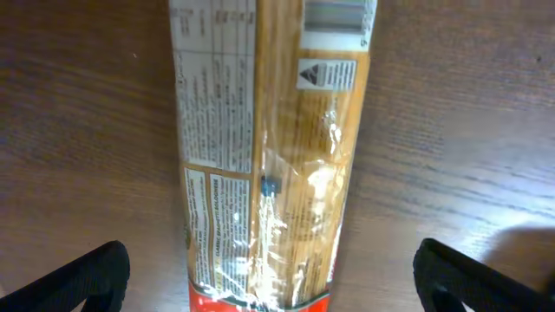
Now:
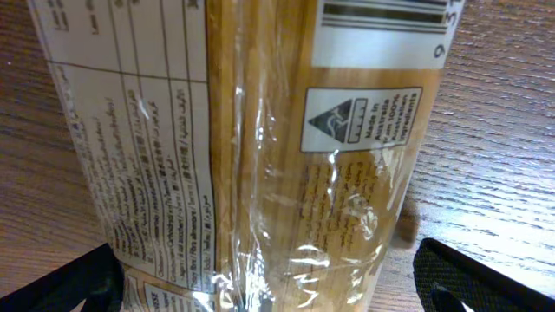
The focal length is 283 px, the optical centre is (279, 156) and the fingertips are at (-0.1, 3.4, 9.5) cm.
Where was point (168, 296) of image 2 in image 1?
[224, 180]
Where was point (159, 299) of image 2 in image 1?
[218, 182]
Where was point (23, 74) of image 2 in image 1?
[146, 65]
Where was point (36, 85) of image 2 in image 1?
[152, 71]
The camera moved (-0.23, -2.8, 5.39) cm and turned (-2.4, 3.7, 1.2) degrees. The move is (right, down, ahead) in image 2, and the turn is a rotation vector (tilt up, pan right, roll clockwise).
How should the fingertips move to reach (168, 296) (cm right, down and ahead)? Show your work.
In image 1: (224, 180)
Lens distortion: small
With the camera's turn undone = (224, 180) rotated by (2.4, -3.7, -1.2) degrees = (205, 170)
Disparity in y = 170 − 296 = -126 px
Pixels from centre = 170 − 156 = 14 px
Depth = (focal length × move down − pixels from centre × move ahead) / disparity = (283 × (-2.8) − 14 × 5.39) / (-126) = (-792.4 − 75.46) / (-126) = -867.86 / (-126) = 6.9 cm
Right of the camera = (x − centre x) × depth / focal length = (168 − 279) × 6.9 / 283 = -2.7 cm
Down from the camera = (y − centre y) × depth / focal length = (296 − 156) × 6.9 / 283 = 3.4 cm
From the fingertips = (right, down, depth) − fingertips = (-2.7, 3.4, 6.9) − (-0.1, 3.4, 9.5) = (-2.6, 0.0, -2.6) cm
Between the fingers? maybe
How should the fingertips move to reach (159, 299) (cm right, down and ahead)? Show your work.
In image 1: (218, 182)
Lens distortion: small
With the camera's turn undone = (218, 182) rotated by (2.4, -3.7, -1.2) degrees = (199, 172)
Disparity in y = 172 − 299 = -127 px
Pixels from centre = 172 − 156 = 16 px
Depth = (focal length × move down − pixels from centre × move ahead) / disparity = (283 × (-2.8) − 16 × 5.39) / (-127) = (-792.4 − 86.24) / (-127) = -878.64 / (-127) = 6.9 cm
Right of the camera = (x − centre x) × depth / focal length = (159 − 279) × 6.9 / 283 = -2.9 cm
Down from the camera = (y − centre y) × depth / focal length = (299 − 156) × 6.9 / 283 = 3.5 cm
From the fingertips = (right, down, depth) − fingertips = (-2.9, 3.5, 6.9) − (-0.1, 3.4, 9.5) = (-2.8, 0.1, -2.6) cm
Between the fingers? maybe
